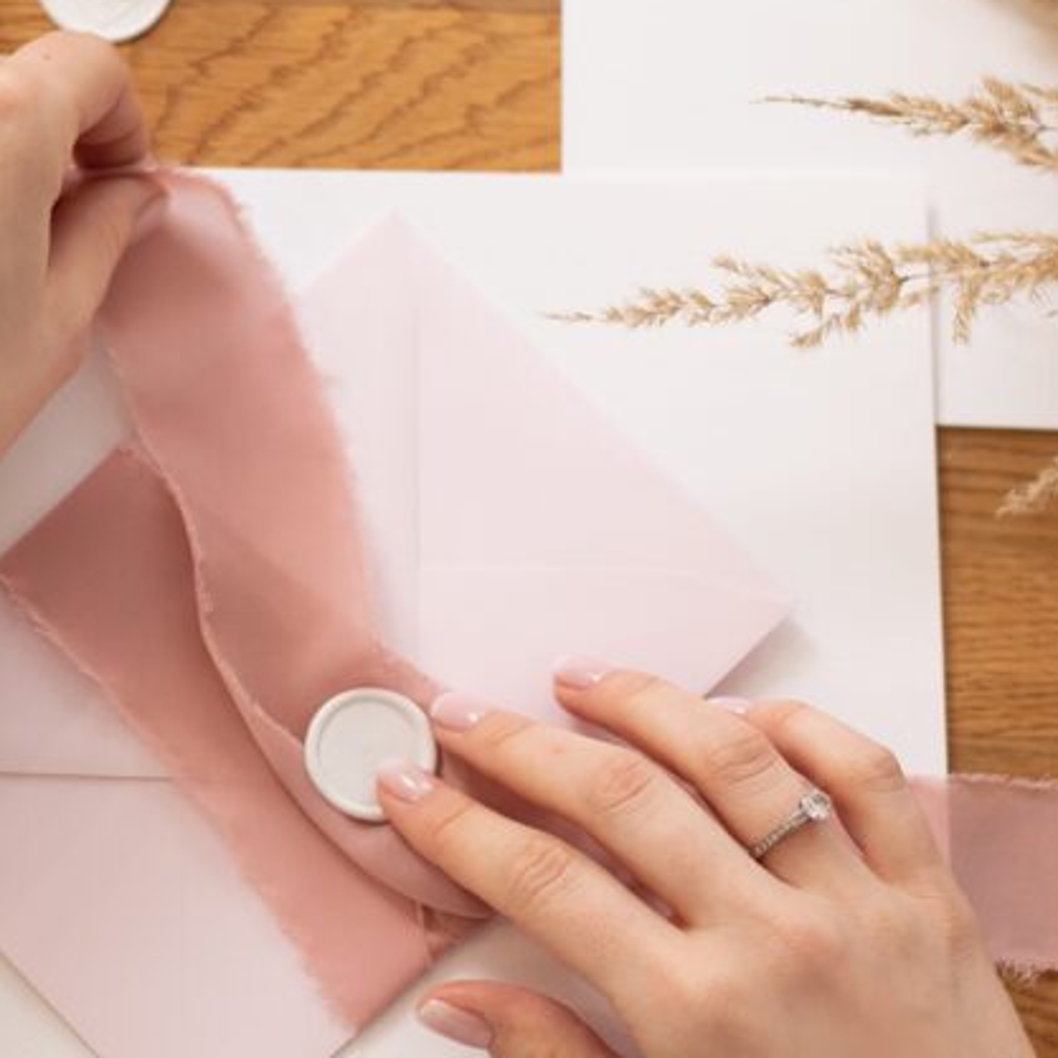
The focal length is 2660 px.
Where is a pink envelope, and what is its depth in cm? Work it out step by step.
Location: (452, 600)
Opposite edges: (16, 960), (600, 422)
Size in the image = sqrt((600 - 16)**2 + (960 - 422)**2) = 794 px
Actual size ~ 17.2 cm
Depth = focal length * actual size / size in the image = 2660 * 17.2 / 794 = 57.6 cm
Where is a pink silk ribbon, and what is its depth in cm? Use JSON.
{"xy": [293, 627], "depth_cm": 57.2}
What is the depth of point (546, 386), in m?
0.591
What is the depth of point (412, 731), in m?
0.571
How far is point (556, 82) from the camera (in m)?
0.606
